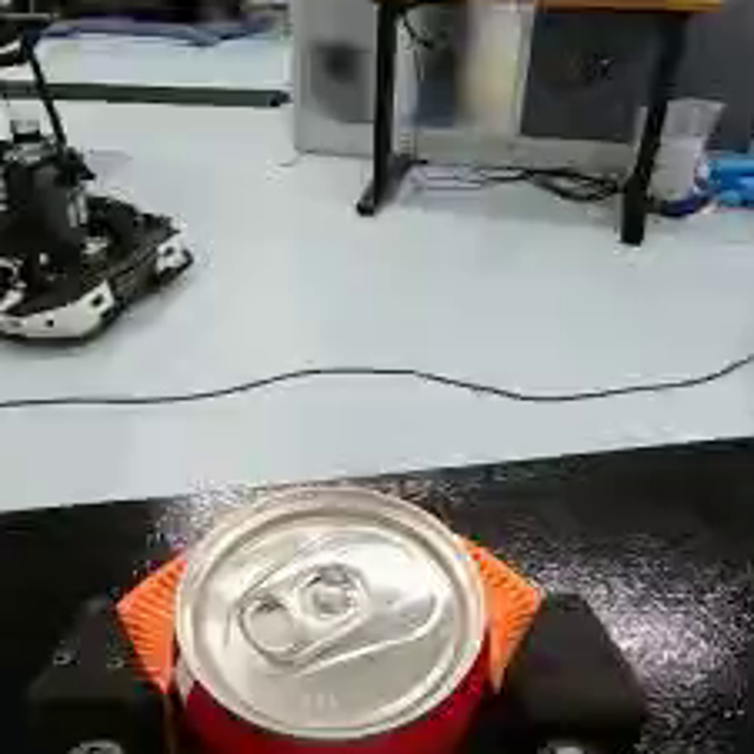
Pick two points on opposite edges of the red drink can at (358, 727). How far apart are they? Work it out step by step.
Real size ≈ 5.0 cm
Opposite edges: (196, 735), (469, 722)
Size in pixels = √((469 − 196)² + (735 − 722)²) = 273 px
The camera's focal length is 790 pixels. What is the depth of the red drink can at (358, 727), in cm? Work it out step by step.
Distance from the camera = focal length × real size / size in pixels = 790 × 5.0 / 273 = 14.5 cm
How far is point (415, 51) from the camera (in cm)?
280.4
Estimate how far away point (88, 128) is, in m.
3.56
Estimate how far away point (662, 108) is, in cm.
244.7
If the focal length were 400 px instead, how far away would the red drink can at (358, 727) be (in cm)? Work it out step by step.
Distance from the camera = focal length × real size / size in pixels = 400 × 5.0 / 273 = 7.3 cm
